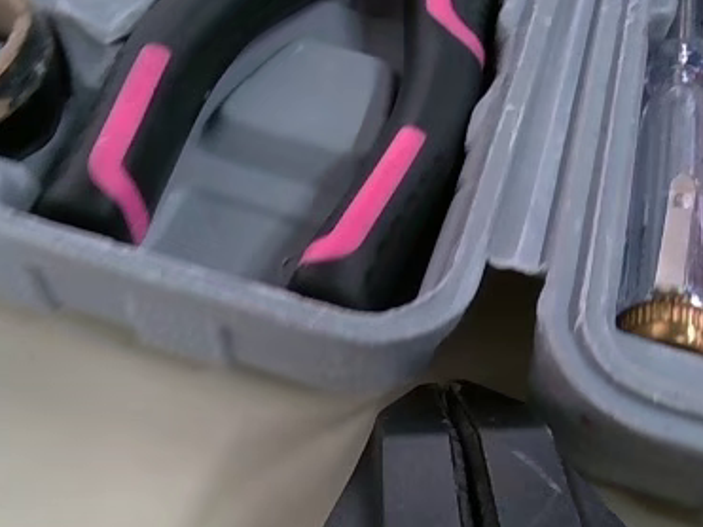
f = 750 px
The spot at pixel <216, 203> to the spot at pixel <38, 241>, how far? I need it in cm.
Just about 3.2 cm.
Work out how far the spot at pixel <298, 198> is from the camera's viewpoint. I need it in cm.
The depth is 11.3 cm.
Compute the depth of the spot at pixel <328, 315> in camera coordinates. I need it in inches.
3.2 in or so.
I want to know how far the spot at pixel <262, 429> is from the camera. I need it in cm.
Close to 9.3 cm.
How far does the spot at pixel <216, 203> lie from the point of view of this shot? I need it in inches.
It's roughly 4.4 in from the lens.
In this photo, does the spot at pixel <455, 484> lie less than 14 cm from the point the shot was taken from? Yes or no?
yes
